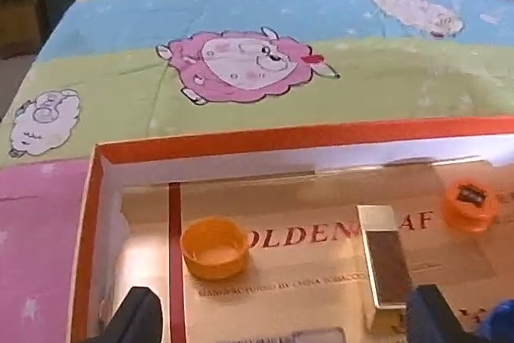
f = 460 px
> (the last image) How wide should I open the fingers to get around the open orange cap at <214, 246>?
~0.031 m.
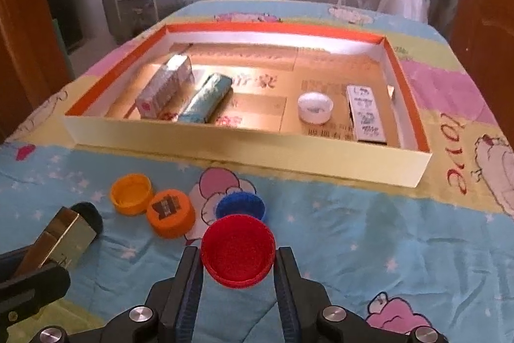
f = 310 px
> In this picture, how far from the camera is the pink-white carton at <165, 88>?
~0.279 m.
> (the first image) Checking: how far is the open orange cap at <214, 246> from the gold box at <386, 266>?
~0.078 m.
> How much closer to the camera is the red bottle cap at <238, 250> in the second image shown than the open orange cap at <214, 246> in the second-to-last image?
0.087 m.
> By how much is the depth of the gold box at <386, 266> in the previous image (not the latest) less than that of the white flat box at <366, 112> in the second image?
0.053 m.
